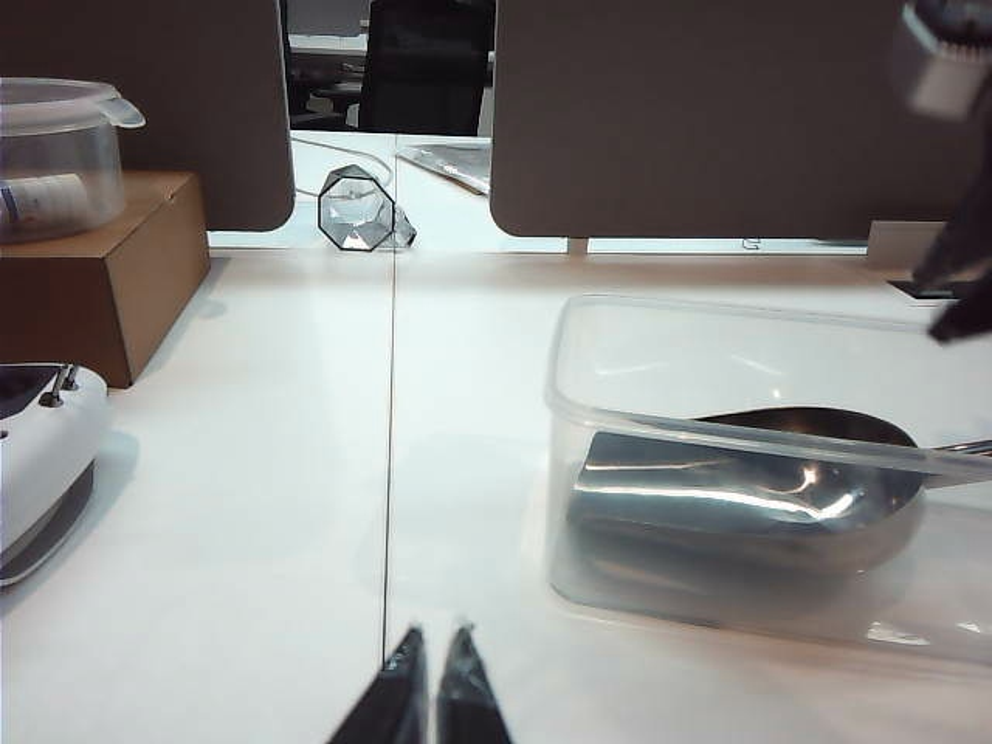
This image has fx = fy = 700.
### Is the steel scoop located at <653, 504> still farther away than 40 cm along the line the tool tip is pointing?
no

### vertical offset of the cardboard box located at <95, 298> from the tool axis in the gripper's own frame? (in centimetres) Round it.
down: 9 cm

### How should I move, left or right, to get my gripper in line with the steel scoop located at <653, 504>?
right

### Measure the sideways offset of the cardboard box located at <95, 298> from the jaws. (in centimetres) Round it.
left: 25 cm

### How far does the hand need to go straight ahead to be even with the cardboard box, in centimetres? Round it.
33 cm

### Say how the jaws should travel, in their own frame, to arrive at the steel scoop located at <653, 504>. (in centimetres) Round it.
right: 8 cm; down: 14 cm; forward: 21 cm

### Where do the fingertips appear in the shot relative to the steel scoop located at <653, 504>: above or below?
below

